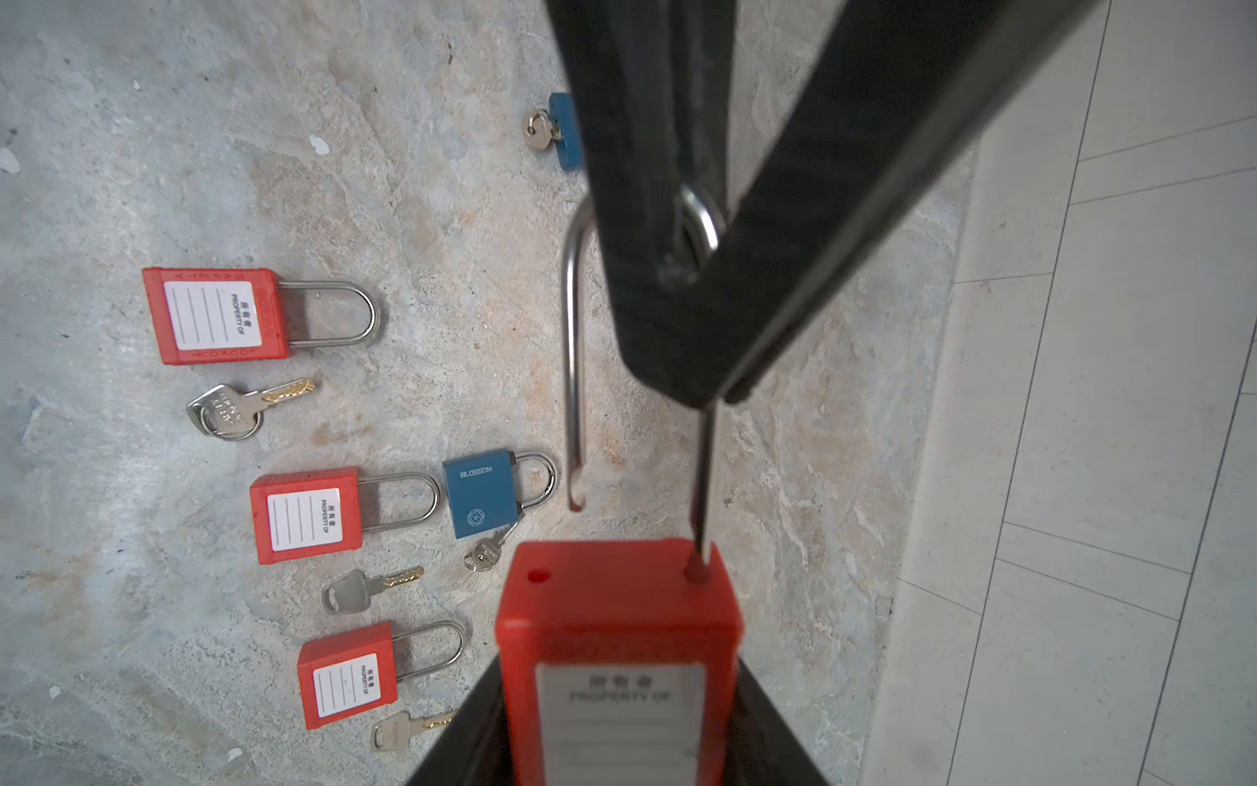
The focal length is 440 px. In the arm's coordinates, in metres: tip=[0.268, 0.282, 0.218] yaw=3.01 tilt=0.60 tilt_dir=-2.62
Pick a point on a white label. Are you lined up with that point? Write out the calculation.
White label: at (622, 716)
Where the gripper would land if lowered vertically: (600, 677)
Offset right in the picture ~ -0.007 m, after correcting for the viewing angle (in raw pixels, the point is right of the landing spot)
Offset up in the picture ~ 0.009 m, after correcting for the viewing angle (in raw pixels, the point is below the landing spot)
Picture right, in the arm's axes = (cos(yaw), sin(yaw)) = (cos(3.01), sin(3.01)) = (-0.991, 0.131)
Picture up, in the arm's axes = (-sin(yaw), cos(yaw)) = (-0.131, -0.991)
Move = offset right * picture right + offset up * picture up = -0.007 * (-0.991, 0.131) + 0.009 * (-0.131, -0.991) = (0.006, -0.010) m
New position = tip + move = (0.268, 0.282) + (0.006, -0.010) = (0.274, 0.272) m
Distance to move = sqrt(0.006**2 + (-0.010)**2) = 0.012 m
Lined up (within 0.02 m)? 0.012 < 0.02, so yes
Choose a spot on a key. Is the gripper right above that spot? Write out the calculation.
Key: at (347, 596)
Where the gripper would land if lowered vertically: (600, 677)
Offset right in the picture ~ -0.055 m
Offset up in the picture ~ -0.060 m, after correcting for the viewing angle (in raw pixels, the point is above the landing spot)
Picture right, in the arm's axes = (cos(yaw), sin(yaw)) = (cos(3.01), sin(3.01)) = (-0.991, 0.131)
Picture up, in the arm's axes = (-sin(yaw), cos(yaw)) = (-0.131, -0.991)
Move = offset right * picture right + offset up * picture up = -0.055 * (-0.991, 0.131) + (-0.060) * (-0.131, -0.991) = (0.062, 0.052) m
New position = tip + move = (0.268, 0.282) + (0.062, 0.052) = (0.330, 0.334) m
Distance to move = sqrt(0.062**2 + 0.052**2) = 0.081 m
Lined up (within 0.02 m)? 0.081 >= 0.02, so no
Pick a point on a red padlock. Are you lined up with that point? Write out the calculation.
Red padlock: at (220, 320)
Where the gripper would land if lowered vertically: (600, 677)
Offset right in the picture ~ -0.095 m
Offset up in the picture ~ 0.082 m
Picture right, in the arm's axes = (cos(yaw), sin(yaw)) = (cos(3.01), sin(3.01)) = (-0.991, 0.131)
Picture up, in the arm's axes = (-sin(yaw), cos(yaw)) = (-0.131, -0.991)
Move = offset right * picture right + offset up * picture up = -0.095 * (-0.991, 0.131) + 0.082 * (-0.131, -0.991) = (0.083, -0.094) m
New position = tip + move = (0.268, 0.282) + (0.083, -0.094) = (0.351, 0.188) m
Distance to move = sqrt(0.083**2 + (-0.094)**2) = 0.125 m
Lined up (within 0.02 m)? 0.125 >= 0.02, so no
